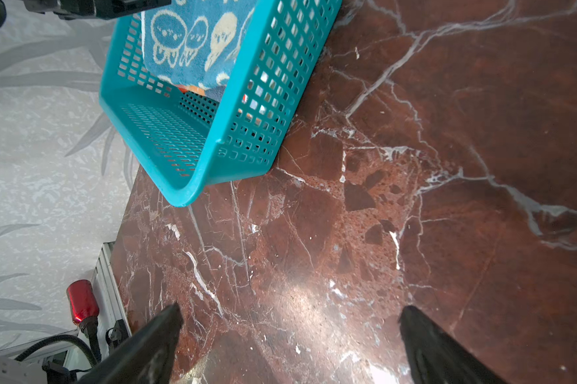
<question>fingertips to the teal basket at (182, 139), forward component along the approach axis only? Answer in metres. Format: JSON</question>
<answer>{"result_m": 0.220}</answer>
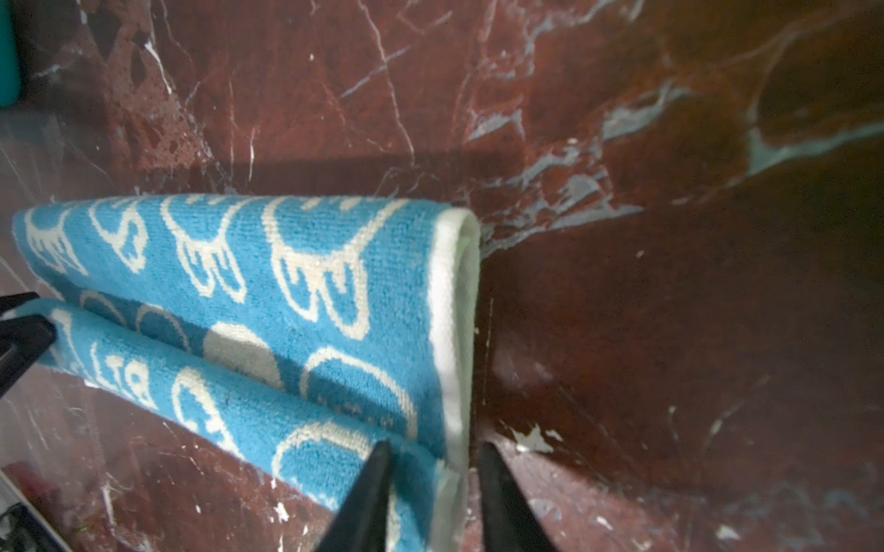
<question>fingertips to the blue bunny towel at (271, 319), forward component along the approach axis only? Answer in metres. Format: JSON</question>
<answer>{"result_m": 0.034}</answer>
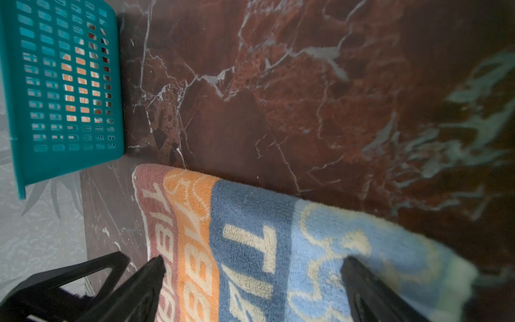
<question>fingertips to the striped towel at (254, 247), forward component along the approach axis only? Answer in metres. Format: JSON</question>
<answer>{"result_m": 0.022}</answer>
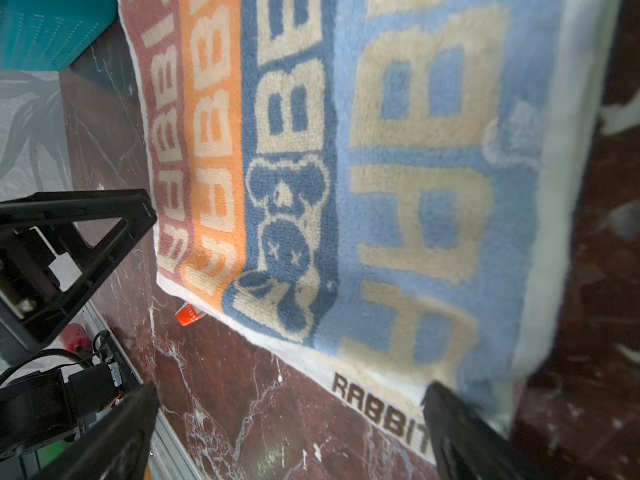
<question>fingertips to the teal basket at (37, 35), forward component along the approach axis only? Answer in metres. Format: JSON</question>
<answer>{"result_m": 0.271}</answer>
